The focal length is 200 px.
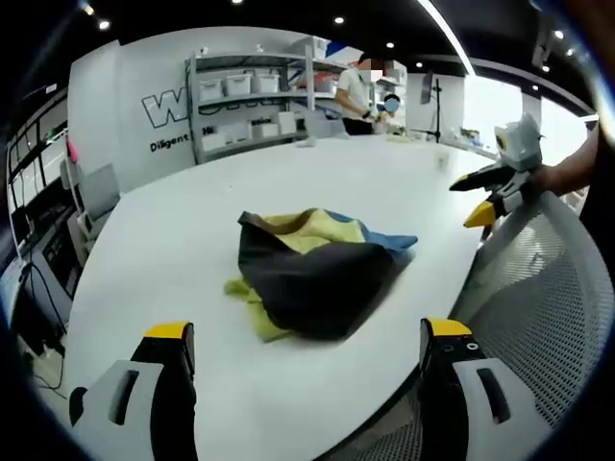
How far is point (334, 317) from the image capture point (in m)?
0.175

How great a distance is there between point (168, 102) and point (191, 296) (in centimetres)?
275.1

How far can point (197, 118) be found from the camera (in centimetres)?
161.6

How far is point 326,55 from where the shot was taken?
2.779 meters

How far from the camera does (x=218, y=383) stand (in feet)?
0.436

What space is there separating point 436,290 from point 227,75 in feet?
10.245

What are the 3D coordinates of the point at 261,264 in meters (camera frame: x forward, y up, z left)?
(0.234, -0.041, 0.058)

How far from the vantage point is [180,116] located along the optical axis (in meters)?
1.887

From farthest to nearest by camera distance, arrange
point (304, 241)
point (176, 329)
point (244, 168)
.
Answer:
point (244, 168)
point (304, 241)
point (176, 329)

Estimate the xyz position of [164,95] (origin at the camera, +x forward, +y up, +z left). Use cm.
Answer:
(160.6, 166.3, 180.7)

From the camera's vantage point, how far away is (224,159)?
3.289 ft

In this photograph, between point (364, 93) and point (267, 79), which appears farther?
point (267, 79)

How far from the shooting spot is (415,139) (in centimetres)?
163.2

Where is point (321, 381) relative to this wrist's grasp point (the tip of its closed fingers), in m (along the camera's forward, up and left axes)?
(0.016, -0.080, -0.011)

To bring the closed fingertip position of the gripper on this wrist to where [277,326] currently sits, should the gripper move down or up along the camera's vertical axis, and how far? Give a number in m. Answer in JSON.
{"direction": "down", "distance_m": 0.042}

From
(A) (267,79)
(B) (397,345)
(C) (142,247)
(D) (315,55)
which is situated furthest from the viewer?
(D) (315,55)

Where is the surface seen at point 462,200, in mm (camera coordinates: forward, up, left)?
(442, 82, -415)

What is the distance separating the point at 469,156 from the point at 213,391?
1823 millimetres

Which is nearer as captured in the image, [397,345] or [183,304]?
[397,345]

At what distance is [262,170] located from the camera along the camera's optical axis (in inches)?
27.98

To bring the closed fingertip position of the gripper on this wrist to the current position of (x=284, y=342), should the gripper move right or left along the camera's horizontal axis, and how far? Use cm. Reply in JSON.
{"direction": "left", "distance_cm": 2.3}

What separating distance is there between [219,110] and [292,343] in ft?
9.581

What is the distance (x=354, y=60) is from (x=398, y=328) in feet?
15.871

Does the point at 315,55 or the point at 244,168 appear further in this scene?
the point at 315,55

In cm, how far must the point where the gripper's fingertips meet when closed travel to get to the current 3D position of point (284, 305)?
5.8

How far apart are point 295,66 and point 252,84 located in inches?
44.35

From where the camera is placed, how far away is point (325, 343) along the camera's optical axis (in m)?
0.175
